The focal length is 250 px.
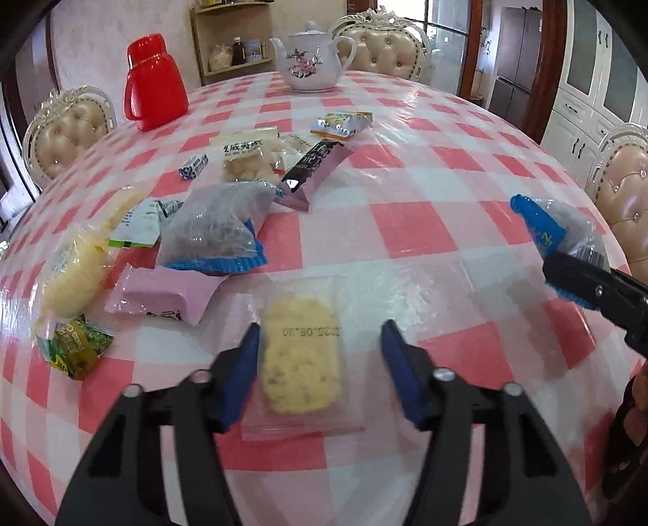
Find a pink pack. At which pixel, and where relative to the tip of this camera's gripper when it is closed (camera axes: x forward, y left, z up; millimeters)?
(166, 295), offset (-10, 88, 18)

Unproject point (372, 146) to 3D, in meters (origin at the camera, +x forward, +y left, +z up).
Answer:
(0.261, -0.057, 0.138)

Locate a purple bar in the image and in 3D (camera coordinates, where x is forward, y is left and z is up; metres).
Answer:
(312, 170), at (0.189, 0.009, 0.077)

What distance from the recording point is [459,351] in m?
0.118

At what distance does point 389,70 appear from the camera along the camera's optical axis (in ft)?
2.992

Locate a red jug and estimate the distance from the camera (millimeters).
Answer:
(154, 85), 327 millimeters

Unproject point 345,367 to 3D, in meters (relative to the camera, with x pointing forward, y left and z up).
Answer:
(0.117, -0.011, -0.050)

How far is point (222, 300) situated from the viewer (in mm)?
142

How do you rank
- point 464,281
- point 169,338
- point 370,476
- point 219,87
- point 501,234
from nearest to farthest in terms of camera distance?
1. point 370,476
2. point 169,338
3. point 464,281
4. point 501,234
5. point 219,87

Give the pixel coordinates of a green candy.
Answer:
[75, 348]

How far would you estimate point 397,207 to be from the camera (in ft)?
0.627

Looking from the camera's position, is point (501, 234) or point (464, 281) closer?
point (464, 281)

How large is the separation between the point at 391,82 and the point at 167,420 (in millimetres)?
785

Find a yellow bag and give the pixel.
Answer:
(77, 271)

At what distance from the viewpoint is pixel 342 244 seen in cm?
16.7

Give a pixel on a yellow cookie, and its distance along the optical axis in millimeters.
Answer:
(301, 356), 105 millimeters

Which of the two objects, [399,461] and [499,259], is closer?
[399,461]

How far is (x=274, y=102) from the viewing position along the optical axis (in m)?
0.399

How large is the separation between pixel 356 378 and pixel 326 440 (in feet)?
0.113

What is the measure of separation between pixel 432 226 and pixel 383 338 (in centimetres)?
10.7

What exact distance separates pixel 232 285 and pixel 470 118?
0.530 m

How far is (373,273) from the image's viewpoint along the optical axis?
0.499 feet

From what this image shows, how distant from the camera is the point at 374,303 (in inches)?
5.48
